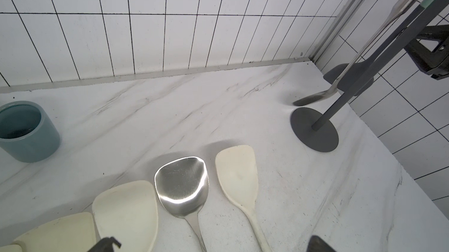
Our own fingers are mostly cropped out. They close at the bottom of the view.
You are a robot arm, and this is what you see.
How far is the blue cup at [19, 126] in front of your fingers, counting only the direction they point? I'd say 0.248 m.
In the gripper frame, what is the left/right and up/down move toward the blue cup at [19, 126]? Go 0.315 m left and 0.059 m down.
